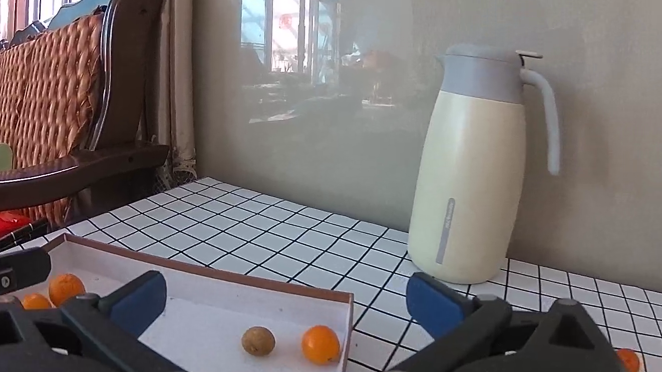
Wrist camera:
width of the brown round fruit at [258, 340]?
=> roughly 2.8cm
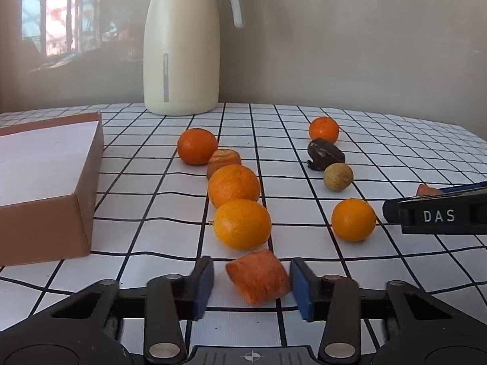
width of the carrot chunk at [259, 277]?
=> roughly 2.7cm
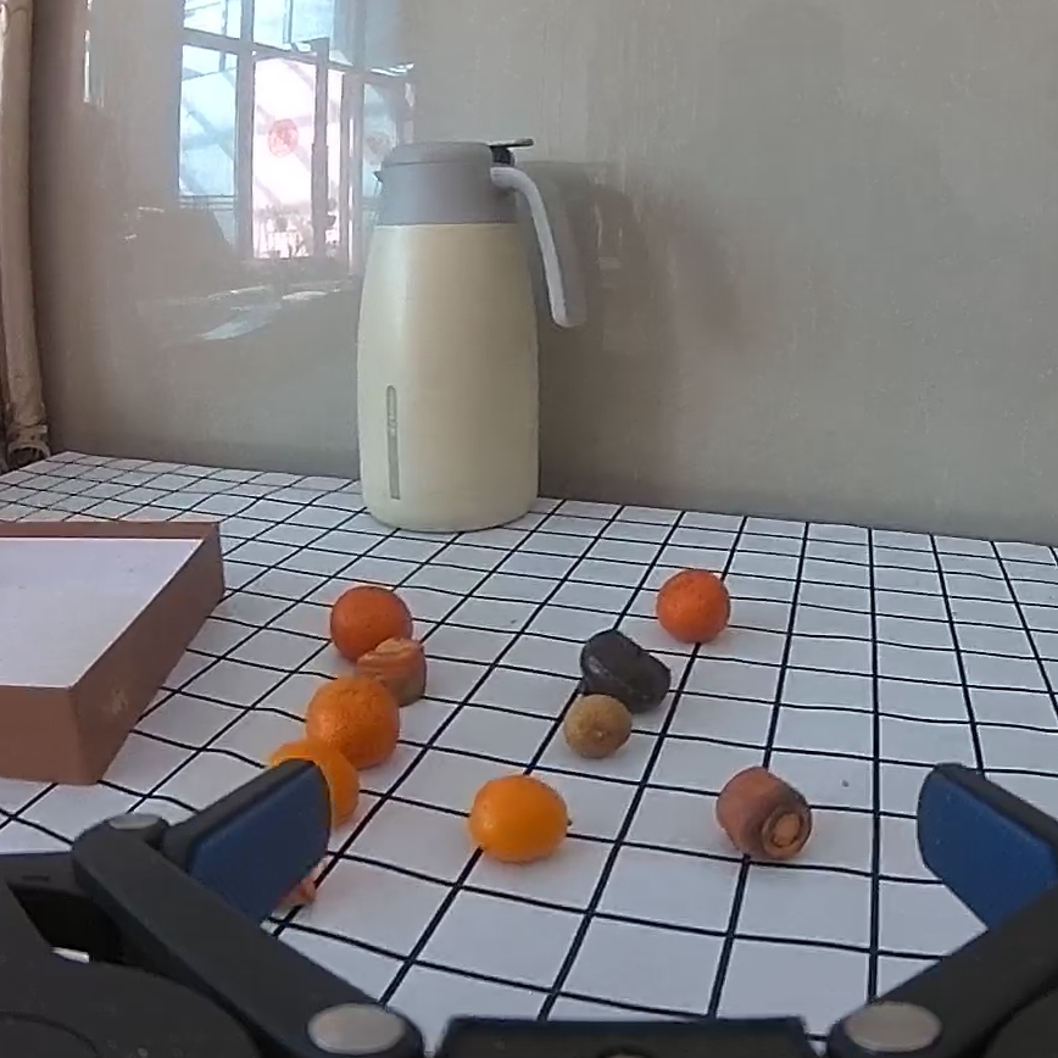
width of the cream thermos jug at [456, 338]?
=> roughly 12.7cm
